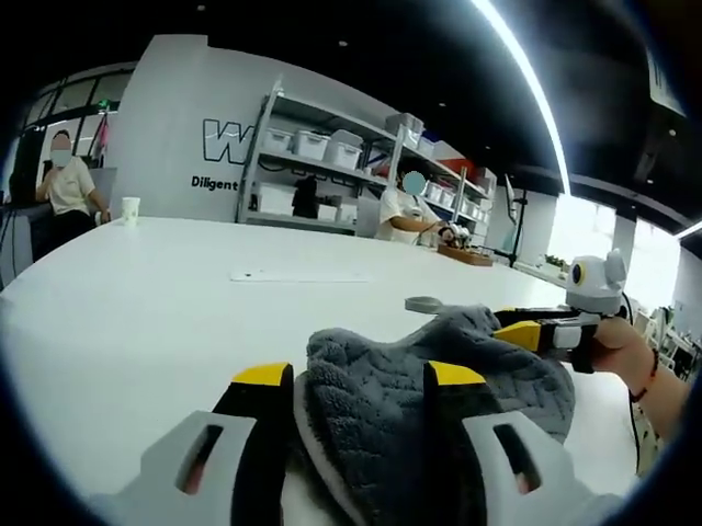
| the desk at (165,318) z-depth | 6.9 inches |
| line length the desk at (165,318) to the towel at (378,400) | 8.7 inches |
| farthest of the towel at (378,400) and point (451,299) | point (451,299) |
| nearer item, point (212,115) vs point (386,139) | point (212,115) |
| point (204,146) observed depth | 71.0 inches |
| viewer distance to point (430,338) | 6.6 inches |
